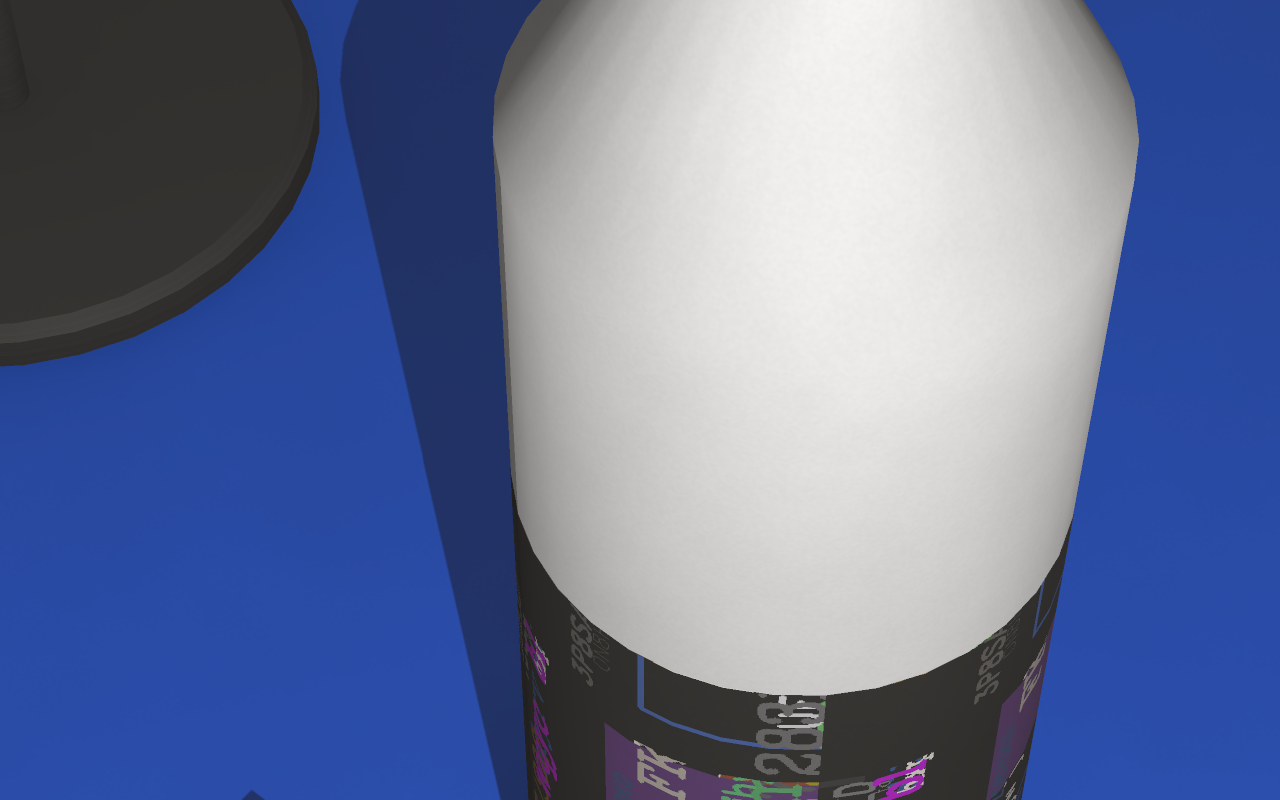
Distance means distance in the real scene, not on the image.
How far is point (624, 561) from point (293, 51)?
1.030 feet

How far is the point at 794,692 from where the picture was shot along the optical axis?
18.61 inches

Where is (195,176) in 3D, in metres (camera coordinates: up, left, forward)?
(0.050, 0.100, 0.723)

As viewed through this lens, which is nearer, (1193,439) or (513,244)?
(513,244)

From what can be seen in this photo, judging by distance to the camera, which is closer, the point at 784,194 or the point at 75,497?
the point at 784,194

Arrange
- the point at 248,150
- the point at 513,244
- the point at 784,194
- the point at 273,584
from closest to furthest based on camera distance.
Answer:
the point at 784,194 < the point at 513,244 < the point at 273,584 < the point at 248,150

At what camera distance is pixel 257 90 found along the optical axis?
0.739 metres

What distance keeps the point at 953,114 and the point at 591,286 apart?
0.053 meters

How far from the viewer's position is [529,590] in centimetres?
50.2

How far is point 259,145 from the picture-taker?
72.9 centimetres

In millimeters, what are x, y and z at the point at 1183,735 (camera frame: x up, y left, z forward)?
(-68, -110, 650)

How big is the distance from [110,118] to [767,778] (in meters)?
0.305

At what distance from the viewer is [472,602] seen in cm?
67.0

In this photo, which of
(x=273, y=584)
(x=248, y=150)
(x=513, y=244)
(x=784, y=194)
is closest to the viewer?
(x=784, y=194)

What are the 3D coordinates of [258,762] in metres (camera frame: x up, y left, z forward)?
(-0.073, 0.077, 0.646)

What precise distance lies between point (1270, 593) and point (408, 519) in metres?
0.182

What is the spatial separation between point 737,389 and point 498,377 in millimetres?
292

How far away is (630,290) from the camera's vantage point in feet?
1.362

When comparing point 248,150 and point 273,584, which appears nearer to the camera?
point 273,584

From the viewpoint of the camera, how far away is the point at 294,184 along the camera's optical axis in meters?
0.729

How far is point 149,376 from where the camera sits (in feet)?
2.317

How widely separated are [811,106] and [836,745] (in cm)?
12.5

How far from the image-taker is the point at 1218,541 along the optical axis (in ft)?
2.228
